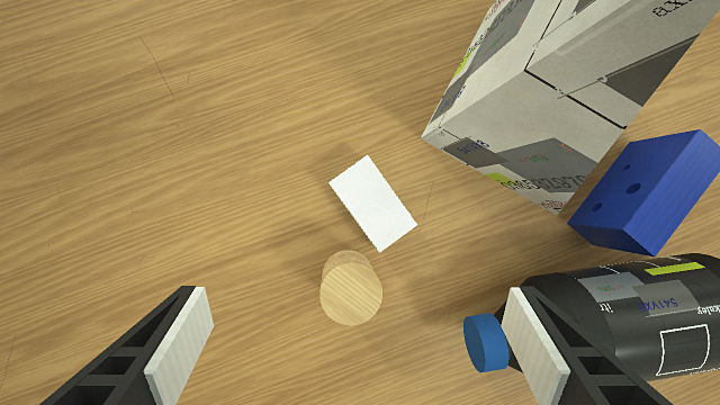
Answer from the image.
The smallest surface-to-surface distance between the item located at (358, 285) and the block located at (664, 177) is 13.5 centimeters.
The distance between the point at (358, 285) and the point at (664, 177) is 17.7 centimeters.
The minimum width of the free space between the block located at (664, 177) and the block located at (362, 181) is 10.7 centimeters.
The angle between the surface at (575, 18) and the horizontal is 90°.
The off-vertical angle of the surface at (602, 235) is 0°.
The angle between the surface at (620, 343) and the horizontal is 7°.
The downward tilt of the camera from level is 85°.
